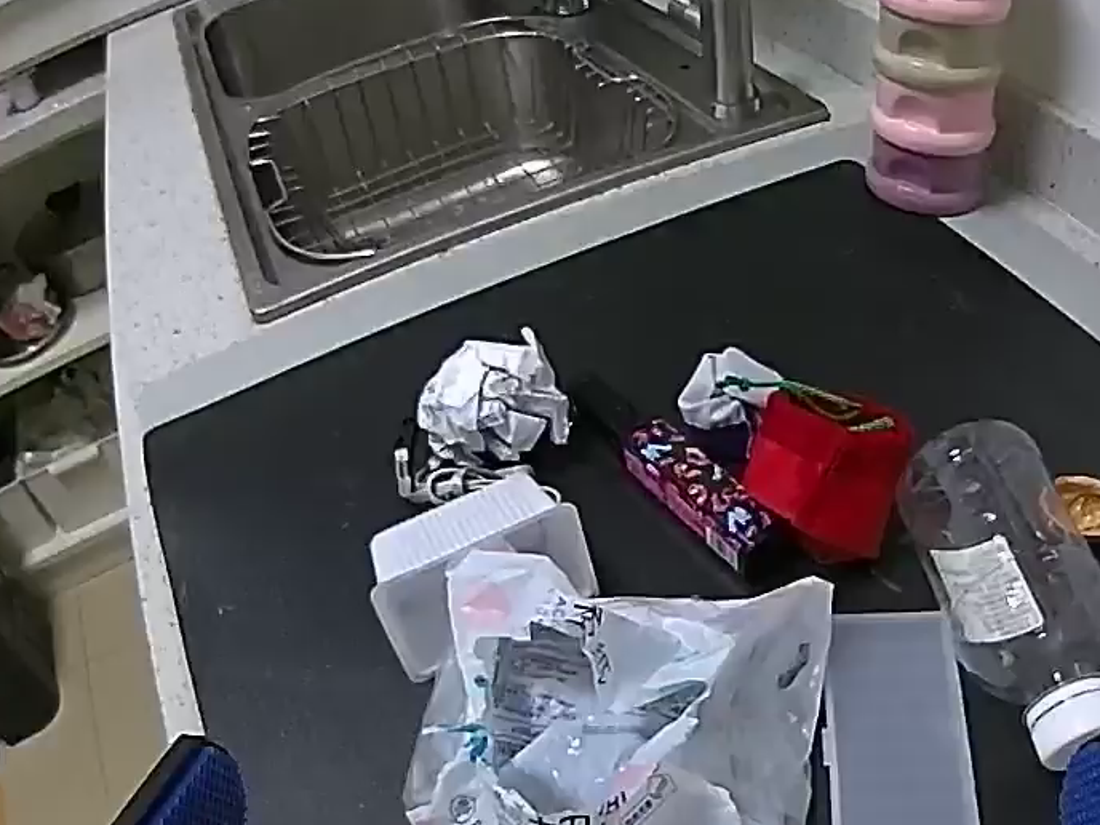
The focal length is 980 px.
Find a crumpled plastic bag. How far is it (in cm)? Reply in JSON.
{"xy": [614, 753], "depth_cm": 29.7}
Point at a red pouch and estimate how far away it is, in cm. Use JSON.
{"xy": [828, 462], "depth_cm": 35.2}
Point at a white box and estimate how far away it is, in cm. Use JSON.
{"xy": [445, 544], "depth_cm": 34.8}
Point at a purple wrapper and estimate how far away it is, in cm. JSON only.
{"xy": [696, 499], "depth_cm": 38.8}
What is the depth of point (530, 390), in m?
0.413
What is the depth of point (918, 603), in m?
0.369
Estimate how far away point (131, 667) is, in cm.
137.7
